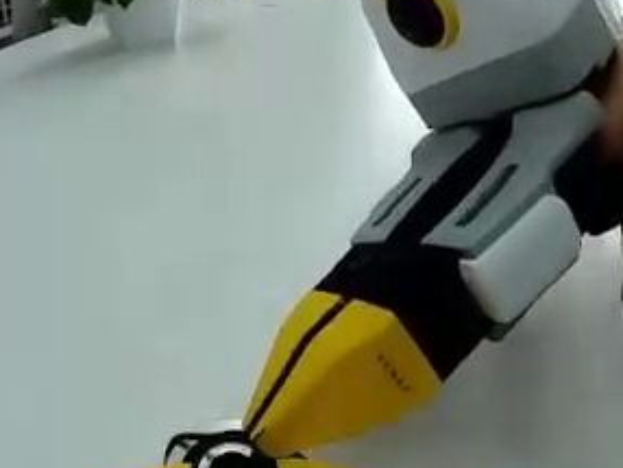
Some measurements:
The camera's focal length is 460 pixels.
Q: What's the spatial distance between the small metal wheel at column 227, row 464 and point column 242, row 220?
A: 16.0 cm
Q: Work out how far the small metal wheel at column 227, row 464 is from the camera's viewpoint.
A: 12.0 cm
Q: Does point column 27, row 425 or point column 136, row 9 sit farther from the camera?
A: Point column 136, row 9
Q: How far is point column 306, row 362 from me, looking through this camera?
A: 11.3 cm
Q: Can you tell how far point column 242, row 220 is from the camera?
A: 26.1 cm
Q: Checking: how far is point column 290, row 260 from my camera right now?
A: 23.2 cm
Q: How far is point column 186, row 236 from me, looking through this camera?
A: 24.8 cm
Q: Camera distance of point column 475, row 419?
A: 15.7 cm
